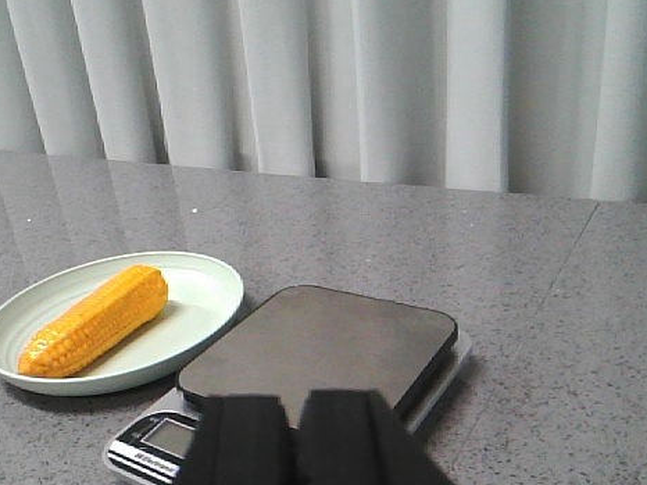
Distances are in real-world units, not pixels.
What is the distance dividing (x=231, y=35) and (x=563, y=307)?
1.772 ft

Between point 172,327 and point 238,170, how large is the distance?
0.43 meters

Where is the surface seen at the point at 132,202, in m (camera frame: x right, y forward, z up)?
(-0.231, 0.817, 0.049)

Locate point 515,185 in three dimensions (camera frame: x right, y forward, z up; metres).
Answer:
(0.211, 0.774, 0.062)

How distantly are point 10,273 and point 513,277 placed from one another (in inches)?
18.46

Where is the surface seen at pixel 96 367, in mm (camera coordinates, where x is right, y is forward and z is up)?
(-165, 486, -91)

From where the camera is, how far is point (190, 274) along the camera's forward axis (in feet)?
1.94

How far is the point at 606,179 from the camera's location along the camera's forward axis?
2.342 ft

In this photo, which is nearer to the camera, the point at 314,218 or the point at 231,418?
the point at 231,418

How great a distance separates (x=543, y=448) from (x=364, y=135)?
1.626 feet

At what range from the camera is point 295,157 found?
87.4cm

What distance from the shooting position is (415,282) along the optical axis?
57.3 centimetres

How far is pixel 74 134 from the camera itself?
102.3 centimetres

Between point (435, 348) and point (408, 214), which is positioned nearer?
point (435, 348)

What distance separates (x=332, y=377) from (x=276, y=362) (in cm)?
4.0

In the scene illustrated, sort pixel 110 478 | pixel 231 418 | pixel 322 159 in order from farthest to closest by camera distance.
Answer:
pixel 322 159 > pixel 110 478 > pixel 231 418

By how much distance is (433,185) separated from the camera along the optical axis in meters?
0.81

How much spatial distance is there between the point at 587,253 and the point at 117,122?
2.154 feet

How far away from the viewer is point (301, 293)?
1.631ft

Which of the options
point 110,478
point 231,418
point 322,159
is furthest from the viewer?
point 322,159

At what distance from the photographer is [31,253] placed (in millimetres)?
694

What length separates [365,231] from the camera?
0.68 meters

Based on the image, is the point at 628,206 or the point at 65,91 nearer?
the point at 628,206
